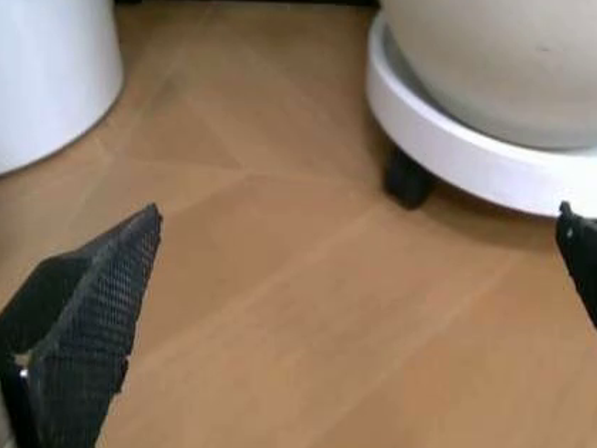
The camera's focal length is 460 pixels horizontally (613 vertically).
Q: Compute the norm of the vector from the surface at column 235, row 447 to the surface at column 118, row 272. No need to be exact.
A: Just about 312 millimetres.
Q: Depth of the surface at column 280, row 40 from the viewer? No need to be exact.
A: I'd estimate 833 millimetres.
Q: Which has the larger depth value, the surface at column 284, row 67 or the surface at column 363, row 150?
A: It's the surface at column 284, row 67.
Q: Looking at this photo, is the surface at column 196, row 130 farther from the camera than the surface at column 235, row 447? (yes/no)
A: Yes
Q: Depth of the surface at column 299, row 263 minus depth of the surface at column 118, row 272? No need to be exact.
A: 405 millimetres farther.
